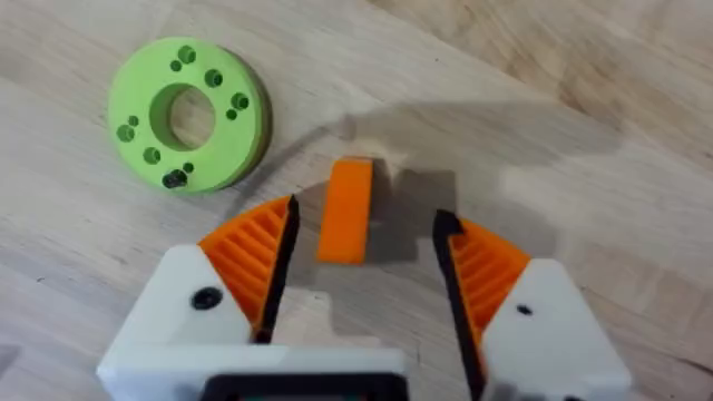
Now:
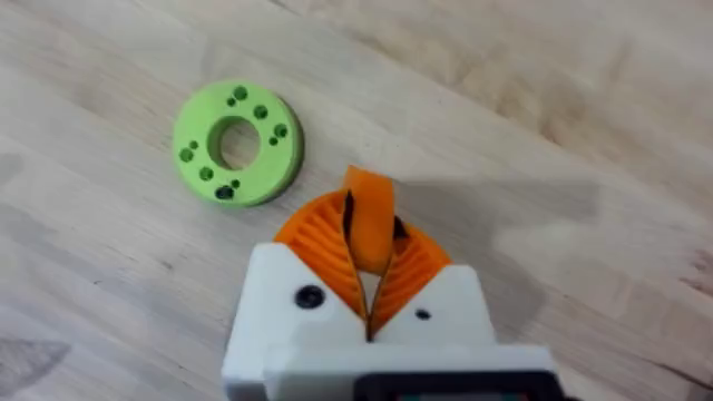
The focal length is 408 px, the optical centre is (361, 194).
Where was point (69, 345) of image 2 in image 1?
[19, 348]
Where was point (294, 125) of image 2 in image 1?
[257, 93]
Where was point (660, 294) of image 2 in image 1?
[690, 286]
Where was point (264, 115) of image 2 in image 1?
[219, 81]
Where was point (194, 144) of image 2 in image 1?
[134, 120]
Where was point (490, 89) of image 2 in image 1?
[500, 42]
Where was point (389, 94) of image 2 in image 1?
[374, 50]
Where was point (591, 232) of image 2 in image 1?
[614, 216]
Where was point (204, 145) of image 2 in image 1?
[147, 120]
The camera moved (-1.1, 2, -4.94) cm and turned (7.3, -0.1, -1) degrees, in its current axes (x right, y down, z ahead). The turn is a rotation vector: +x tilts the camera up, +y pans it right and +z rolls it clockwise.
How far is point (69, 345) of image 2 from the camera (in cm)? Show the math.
Same point in image 1: (19, 348)
Lens distortion: small
Without the rotation = (19, 348) rotated by (-7.3, 0.1, 1) degrees = (-3, 404)
Shift in x = -3 - 69 = -72 px
Pixels from centre = -3 - 361 = -364 px
Depth = (focal length × move right - pixels from centre × move ahead) / shift = (408 × (-1.1) - (-364) × (-4.94)) / (-72) = (-448.8 - 1798.16) / (-72) = -2246.96 / (-72) = 31.2 cm
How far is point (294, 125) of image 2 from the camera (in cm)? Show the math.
Same point in image 1: (257, 93)
Lens distortion: small
Without the rotation = (257, 93) rotated by (-7.3, 0.1, 1) degrees = (261, 145)
Shift in x = 261 - 294 = -33 px
Pixels from centre = 261 - 361 = -100 px
Depth = (focal length × move right - pixels from centre × move ahead) / shift = (408 × (-1.1) - (-100) × (-4.94)) / (-33) = (-448.8 - 494) / (-33) = -942.8 / (-33) = 28.6 cm
